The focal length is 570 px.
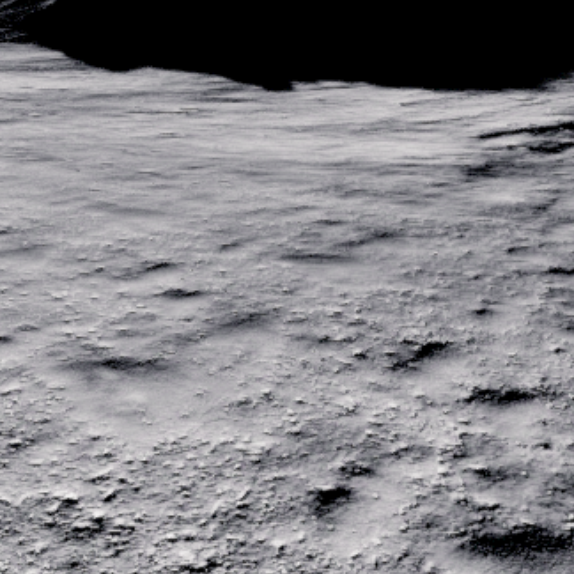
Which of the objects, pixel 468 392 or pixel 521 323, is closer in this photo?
pixel 468 392

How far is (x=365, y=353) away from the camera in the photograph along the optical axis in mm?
6357

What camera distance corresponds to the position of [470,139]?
753 inches

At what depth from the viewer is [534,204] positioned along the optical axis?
491 inches

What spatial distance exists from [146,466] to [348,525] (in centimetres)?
164

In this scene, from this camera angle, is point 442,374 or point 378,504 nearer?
point 378,504

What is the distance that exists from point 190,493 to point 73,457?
1.04m

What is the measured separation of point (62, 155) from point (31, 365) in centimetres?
1118

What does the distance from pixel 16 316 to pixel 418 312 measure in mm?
4965

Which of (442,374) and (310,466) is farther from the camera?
(442,374)

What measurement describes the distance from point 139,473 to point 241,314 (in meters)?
3.09

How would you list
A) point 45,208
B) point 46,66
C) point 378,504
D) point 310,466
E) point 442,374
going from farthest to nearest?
point 46,66 → point 45,208 → point 442,374 → point 310,466 → point 378,504

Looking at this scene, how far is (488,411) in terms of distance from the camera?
542 centimetres

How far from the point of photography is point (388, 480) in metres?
4.39

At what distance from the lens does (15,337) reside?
6184 mm

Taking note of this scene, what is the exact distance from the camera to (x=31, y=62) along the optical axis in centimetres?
4215

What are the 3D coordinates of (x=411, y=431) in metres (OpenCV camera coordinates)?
(1.13, 1.33, 5.05)

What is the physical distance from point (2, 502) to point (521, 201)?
38.9 feet

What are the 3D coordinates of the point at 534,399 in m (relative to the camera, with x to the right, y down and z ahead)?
(2.48, 1.16, 5.64)

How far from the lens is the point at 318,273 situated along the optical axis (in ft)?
27.7

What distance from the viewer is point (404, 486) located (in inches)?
171

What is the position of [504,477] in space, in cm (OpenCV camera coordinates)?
(177, 157, 452)

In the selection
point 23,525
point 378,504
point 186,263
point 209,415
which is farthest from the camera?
point 186,263
